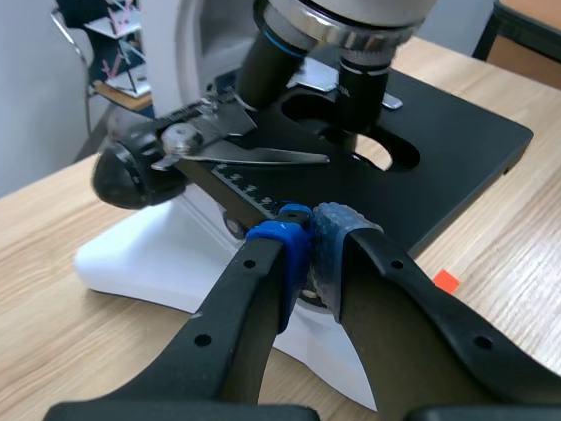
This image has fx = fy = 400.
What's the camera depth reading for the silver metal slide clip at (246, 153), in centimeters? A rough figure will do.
Around 18 centimeters.

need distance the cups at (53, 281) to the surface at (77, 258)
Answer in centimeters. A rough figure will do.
I can't see the cups here.

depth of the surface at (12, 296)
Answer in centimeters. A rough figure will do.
It's about 34 centimeters away.

